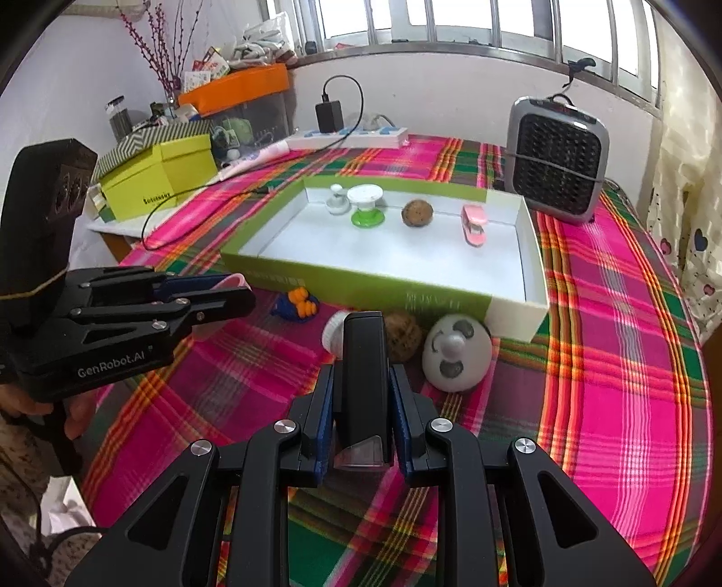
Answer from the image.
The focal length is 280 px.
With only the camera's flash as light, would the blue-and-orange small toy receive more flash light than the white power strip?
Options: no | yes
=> yes
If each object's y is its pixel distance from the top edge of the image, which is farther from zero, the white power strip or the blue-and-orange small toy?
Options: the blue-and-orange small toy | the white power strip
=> the blue-and-orange small toy
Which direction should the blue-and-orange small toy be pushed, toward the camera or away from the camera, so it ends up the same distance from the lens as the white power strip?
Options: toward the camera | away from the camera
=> away from the camera
